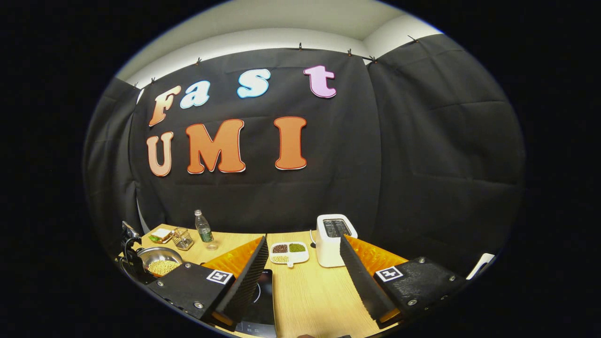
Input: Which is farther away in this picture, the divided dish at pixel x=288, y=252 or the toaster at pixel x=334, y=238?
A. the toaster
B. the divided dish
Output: B
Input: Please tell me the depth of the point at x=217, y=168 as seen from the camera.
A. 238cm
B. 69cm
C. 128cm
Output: B
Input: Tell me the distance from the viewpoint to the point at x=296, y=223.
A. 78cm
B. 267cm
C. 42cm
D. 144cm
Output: A
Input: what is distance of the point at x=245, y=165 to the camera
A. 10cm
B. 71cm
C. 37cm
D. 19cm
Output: B
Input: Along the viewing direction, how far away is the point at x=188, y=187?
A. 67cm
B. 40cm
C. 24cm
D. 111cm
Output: A
